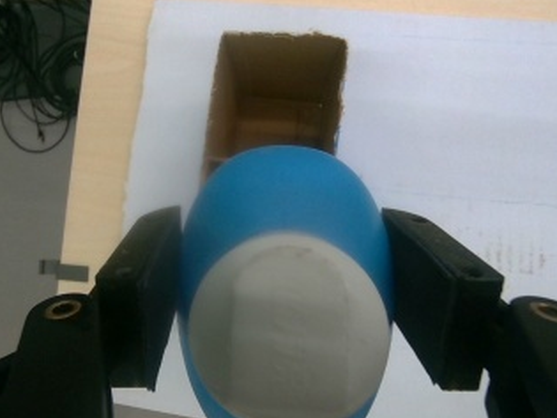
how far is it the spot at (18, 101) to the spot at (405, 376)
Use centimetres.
133.5 cm.

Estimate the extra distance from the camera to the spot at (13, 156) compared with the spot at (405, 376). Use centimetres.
70.5 cm.

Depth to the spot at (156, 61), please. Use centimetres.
46.5 cm.

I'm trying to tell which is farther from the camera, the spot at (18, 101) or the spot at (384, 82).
The spot at (18, 101).

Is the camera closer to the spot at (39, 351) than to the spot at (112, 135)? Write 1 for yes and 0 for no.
1

